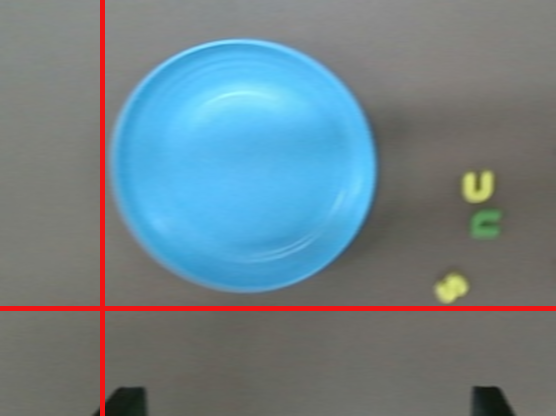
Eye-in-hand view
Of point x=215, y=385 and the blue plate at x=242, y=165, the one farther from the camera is point x=215, y=385.
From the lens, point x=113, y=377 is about 0.511 meters away.
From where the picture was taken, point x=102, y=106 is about 0.438 meters away.
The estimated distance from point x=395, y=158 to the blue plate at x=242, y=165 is 0.124 meters.
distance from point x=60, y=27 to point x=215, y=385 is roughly 0.323 meters
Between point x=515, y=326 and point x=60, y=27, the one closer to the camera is point x=60, y=27.
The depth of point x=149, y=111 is 0.424 meters.
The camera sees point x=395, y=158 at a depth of 0.441 meters.
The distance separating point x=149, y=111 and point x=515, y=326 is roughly 0.366 meters.
